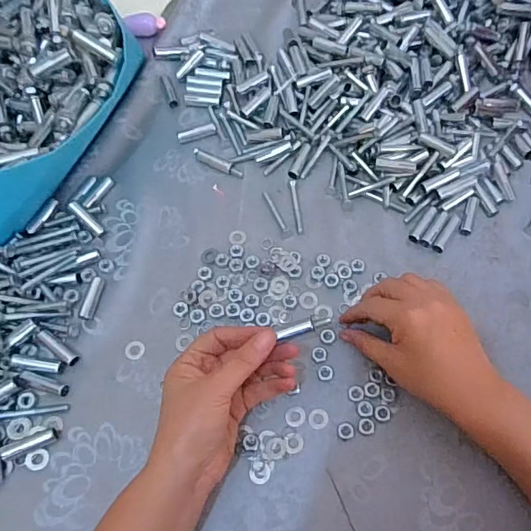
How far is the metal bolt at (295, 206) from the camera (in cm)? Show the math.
Edge pixels: (291, 178), (300, 234)
Physical span ~ 5.5 cm
Apparent span = sqrt((300 - 291)**2 + (234 - 178)**2) = 57 px
Focal length ~ 480 px
Distance from the camera = focal length * physical span / apparent span = 480 * 5.5 / 57 = 46.3 cm
